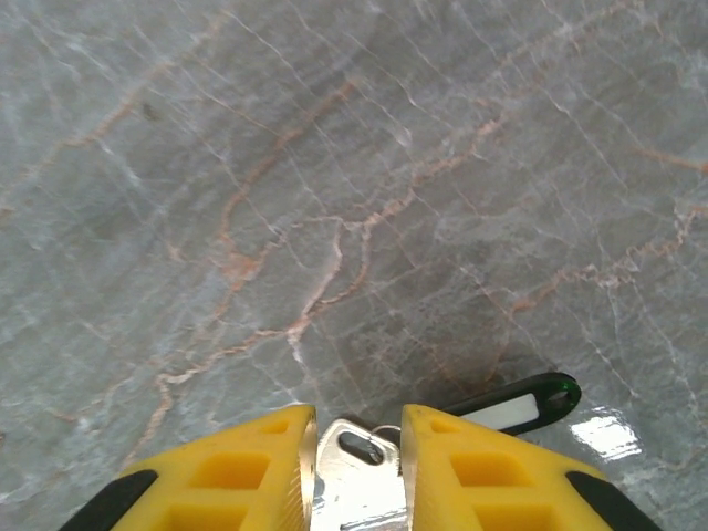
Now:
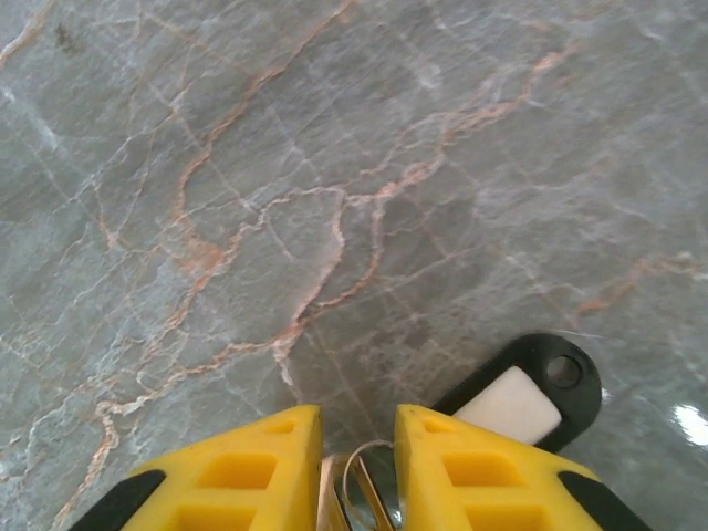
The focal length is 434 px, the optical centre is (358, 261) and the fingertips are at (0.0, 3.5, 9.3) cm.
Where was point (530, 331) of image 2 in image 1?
[478, 324]
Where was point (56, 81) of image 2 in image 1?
[141, 140]
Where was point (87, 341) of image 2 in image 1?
[153, 328]
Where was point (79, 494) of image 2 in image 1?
[141, 444]
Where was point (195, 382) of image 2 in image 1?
[230, 359]
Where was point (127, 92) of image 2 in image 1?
[190, 148]
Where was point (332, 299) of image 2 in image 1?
[332, 298]
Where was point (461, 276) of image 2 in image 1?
[427, 281]
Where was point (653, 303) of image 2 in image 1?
[568, 303]
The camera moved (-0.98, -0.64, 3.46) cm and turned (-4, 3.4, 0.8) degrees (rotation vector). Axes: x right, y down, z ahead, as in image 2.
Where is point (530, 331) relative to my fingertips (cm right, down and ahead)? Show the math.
Same point in image 1: (478, 324)
Lens distortion: small
Corrected for the turn = (478, 324) rotated by (4, -3.4, -0.8) degrees = (451, 291)
Parallax in x = 451 - 530 = -79 px
Pixels from centre = 451 - 358 = 93 px
Depth = (focal length * move right - pixels from centre * move ahead) / parallax = (434 * (-0.98) - 93 * 3.46) / (-79) = (-425.32 - 321.78) / (-79) = -747.1 / (-79) = 9.5 cm
Right of the camera = (x - centre x) * depth / focal length = (530 - 358) * 9.5 / 434 = 3.8 cm
Down from the camera = (y - centre y) * depth / focal length = (331 - 261) * 9.5 / 434 = 1.5 cm
From the fingertips = (right, down, depth) - fingertips = (3.8, 1.5, 9.5) - (0.0, 3.5, 9.3) = (3.8, -2.0, 0.2) cm
Between the fingers? maybe
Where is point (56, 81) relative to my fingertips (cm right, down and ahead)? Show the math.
Same point in image 1: (141, 140)
Lens distortion: small
Corrected for the turn = (141, 140) rotated by (4, -3.4, -0.8) degrees = (100, 105)
Parallax in x = 100 - 56 = 44 px
Pixels from centre = 100 - 358 = -258 px
Depth = (focal length * move right - pixels from centre * move ahead) / parallax = (434 * (-0.98) - (-258) * 3.46) / 44 = (-425.32 - (-892.68)) / 44 = 467.36 / 44 = 10.6 cm
Right of the camera ~ -7.5 cm
Down from the camera ~ -4.5 cm
From the fingertips = (right, down, depth) - fingertips = (-7.5, -4.5, 10.6) - (0.0, 3.5, 9.3) = (-7.5, -8.0, 1.3) cm
Between the fingers? no
